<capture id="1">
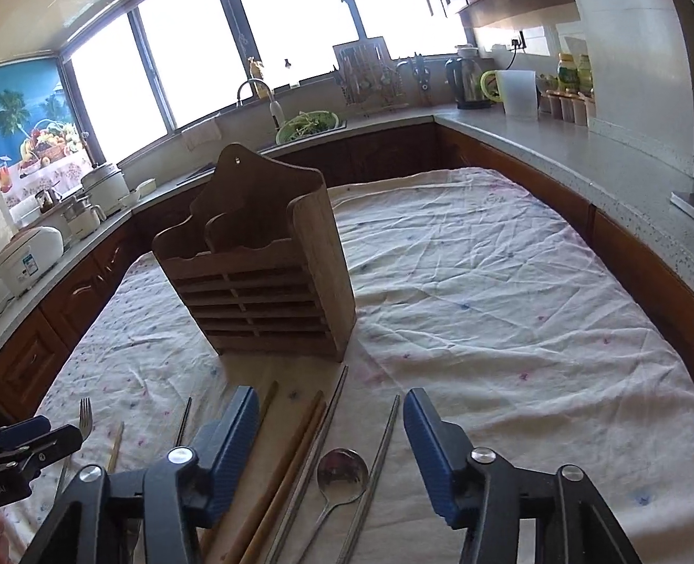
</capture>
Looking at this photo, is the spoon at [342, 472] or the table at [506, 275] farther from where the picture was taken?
the table
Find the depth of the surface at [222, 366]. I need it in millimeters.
around 296 mm
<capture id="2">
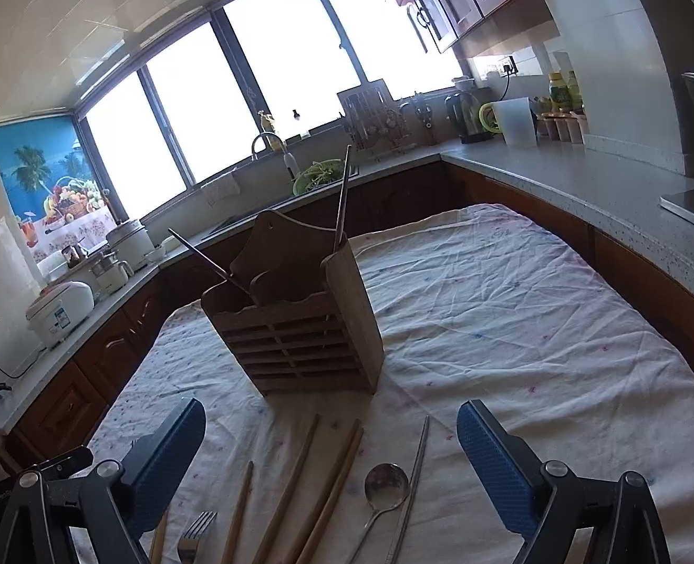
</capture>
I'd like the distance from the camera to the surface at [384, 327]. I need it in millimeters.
around 393 mm
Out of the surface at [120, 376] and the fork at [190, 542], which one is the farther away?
the surface at [120, 376]
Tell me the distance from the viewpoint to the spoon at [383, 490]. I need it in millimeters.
around 200 mm
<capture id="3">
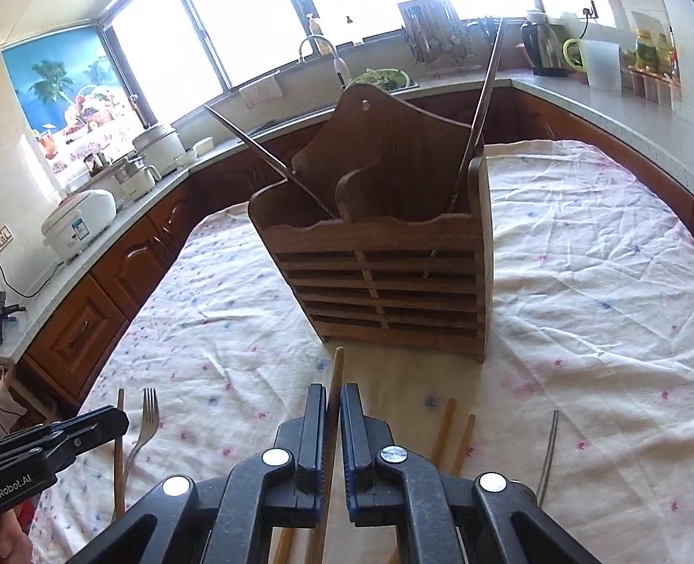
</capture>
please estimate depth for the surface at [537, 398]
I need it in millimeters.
around 177 mm
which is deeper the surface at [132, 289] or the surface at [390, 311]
the surface at [132, 289]
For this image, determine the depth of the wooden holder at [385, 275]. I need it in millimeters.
around 200 mm
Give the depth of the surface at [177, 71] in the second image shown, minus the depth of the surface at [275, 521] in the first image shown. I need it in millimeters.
1499 mm
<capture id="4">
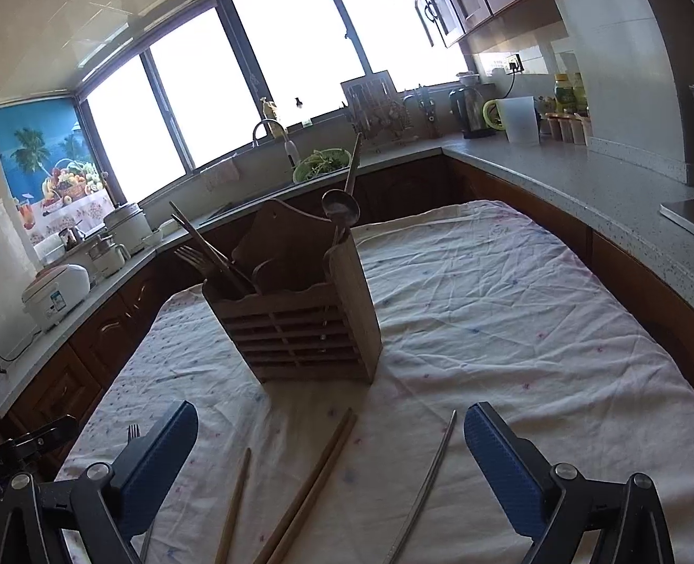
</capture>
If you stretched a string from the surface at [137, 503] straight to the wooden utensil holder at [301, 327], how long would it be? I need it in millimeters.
around 242 mm
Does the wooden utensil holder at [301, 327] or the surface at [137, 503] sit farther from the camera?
the wooden utensil holder at [301, 327]
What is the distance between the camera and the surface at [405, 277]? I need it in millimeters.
around 471 mm
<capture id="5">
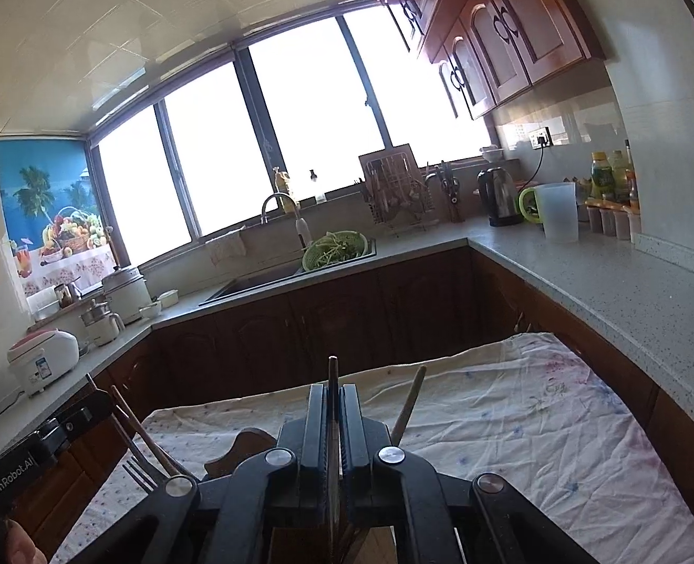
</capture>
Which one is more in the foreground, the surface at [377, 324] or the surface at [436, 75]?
the surface at [377, 324]
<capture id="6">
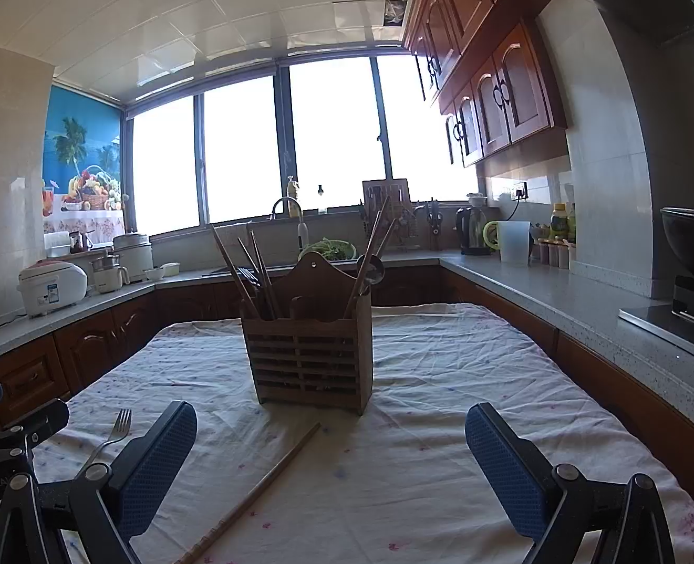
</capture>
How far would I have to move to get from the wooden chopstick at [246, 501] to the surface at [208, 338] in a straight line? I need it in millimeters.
around 510 mm
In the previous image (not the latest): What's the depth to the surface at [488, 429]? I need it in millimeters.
around 336 mm
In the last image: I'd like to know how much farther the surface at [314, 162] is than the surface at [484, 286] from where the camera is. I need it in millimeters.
around 1226 mm
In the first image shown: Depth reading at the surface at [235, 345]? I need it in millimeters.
around 300 mm
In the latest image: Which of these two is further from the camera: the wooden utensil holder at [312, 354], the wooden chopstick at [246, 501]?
the wooden utensil holder
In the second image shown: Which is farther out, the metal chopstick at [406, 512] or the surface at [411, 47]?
the surface at [411, 47]
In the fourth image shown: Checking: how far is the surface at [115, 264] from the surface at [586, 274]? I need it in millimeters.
around 1809 mm
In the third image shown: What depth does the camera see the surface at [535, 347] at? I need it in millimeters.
around 205 mm
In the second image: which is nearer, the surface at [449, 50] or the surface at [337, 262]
the surface at [337, 262]
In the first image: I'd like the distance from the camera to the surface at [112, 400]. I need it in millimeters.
around 284 mm
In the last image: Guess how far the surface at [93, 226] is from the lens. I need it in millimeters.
around 1724 mm
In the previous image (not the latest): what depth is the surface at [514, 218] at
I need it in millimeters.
around 1119 mm
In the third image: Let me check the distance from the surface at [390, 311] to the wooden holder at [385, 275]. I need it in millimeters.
around 33 mm
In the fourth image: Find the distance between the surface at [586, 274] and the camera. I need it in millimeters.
around 333 mm
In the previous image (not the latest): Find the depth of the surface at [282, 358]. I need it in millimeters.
around 1306 mm
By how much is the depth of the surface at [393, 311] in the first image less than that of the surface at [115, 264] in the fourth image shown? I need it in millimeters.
1049 mm
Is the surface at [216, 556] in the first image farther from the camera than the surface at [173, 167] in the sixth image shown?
no
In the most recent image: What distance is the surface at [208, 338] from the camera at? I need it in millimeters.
around 671 mm
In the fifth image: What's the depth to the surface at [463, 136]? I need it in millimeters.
around 1687 mm
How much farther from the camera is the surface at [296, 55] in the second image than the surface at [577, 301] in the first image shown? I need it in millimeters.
1406 mm
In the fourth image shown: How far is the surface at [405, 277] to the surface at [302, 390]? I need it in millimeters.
around 230 mm
